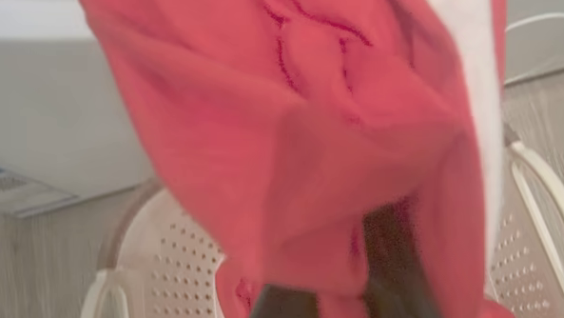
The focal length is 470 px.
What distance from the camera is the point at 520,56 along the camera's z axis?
1.270 ft

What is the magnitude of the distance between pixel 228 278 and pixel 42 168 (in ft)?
0.580

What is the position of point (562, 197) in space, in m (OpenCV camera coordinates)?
(0.166, 0.023, 0.255)

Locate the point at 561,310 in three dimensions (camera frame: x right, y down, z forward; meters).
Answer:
(0.179, 0.098, 0.272)

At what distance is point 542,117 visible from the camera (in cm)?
45.1

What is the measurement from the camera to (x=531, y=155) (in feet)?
0.921

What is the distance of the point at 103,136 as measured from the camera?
1.260 feet

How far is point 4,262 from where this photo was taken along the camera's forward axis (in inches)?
21.41

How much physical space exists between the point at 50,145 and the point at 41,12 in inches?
5.53

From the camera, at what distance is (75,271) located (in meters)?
0.517

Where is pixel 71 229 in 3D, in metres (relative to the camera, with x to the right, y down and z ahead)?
(-0.221, 0.076, 0.535)

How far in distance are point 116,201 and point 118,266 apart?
197 millimetres

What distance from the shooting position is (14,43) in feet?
0.891

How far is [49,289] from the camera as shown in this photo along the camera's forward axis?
517 millimetres

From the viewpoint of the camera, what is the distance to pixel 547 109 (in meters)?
0.452
